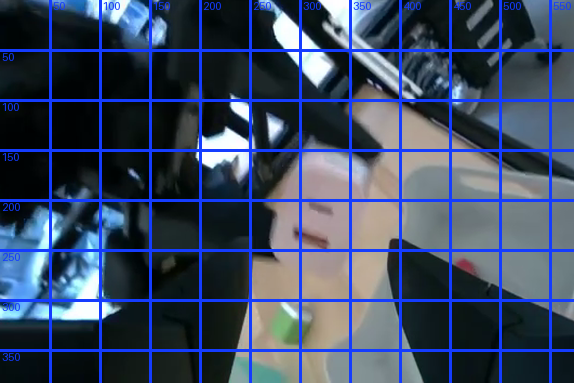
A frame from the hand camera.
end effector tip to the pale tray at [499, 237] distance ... 260 mm
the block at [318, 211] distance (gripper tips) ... 14 mm
